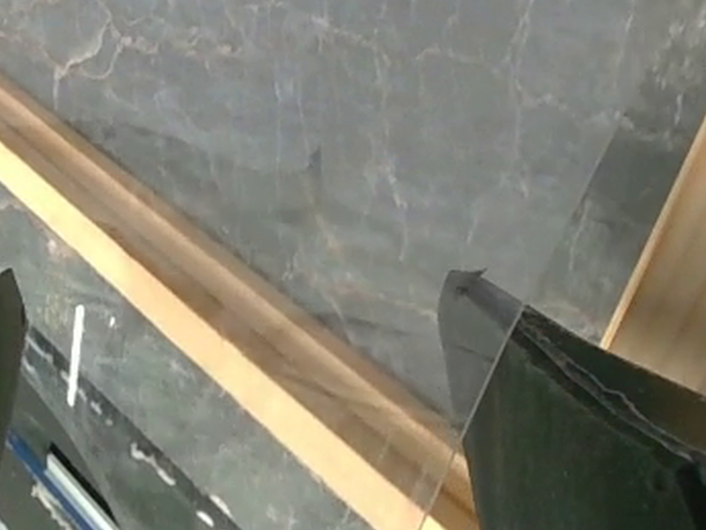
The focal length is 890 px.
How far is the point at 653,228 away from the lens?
16.0cm

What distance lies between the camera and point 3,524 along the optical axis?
0.405m

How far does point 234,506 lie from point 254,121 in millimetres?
121

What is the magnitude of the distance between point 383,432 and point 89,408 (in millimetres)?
157

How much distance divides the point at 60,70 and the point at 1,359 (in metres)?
0.167

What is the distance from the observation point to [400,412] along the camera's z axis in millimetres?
206

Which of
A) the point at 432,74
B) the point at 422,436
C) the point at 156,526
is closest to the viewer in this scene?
the point at 432,74

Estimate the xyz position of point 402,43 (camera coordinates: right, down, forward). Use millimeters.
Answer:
(10, -46, 183)

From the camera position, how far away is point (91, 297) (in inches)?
11.80

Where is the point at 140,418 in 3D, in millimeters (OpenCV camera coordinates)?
(-72, 52, 296)

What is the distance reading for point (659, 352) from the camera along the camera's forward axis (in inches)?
5.77

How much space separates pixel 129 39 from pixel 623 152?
14.6 centimetres

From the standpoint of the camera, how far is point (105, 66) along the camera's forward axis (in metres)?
0.256

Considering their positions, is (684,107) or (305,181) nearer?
(684,107)

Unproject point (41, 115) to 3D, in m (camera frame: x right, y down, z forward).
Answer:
(-0.104, -0.050, 0.282)

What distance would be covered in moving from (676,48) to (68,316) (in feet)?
0.767

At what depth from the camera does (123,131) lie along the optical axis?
10.19 inches

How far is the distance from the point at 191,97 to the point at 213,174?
0.022 metres

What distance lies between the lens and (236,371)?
218mm

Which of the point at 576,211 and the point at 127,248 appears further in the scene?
the point at 127,248

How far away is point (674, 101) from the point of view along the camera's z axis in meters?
0.151

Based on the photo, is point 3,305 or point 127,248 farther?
point 127,248

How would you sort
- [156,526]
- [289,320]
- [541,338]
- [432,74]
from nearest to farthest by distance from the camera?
[541,338]
[432,74]
[289,320]
[156,526]
